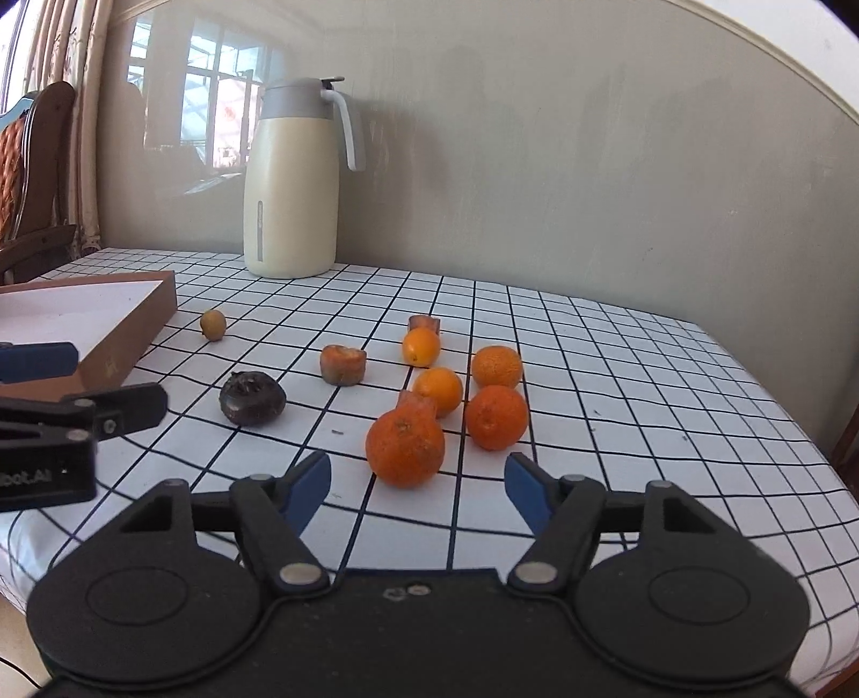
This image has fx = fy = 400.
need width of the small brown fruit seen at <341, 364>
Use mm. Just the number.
34
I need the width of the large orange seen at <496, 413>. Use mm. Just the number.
39
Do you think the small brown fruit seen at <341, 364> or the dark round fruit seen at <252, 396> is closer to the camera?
dark round fruit
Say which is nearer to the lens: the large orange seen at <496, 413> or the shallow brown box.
large orange
